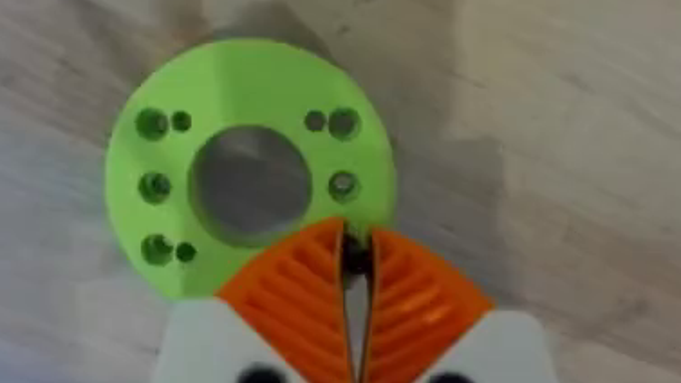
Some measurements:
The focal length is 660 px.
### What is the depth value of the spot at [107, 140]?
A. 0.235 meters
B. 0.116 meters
A

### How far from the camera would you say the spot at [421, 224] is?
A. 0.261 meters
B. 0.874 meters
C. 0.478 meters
A

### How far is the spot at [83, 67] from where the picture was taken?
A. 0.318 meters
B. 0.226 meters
B

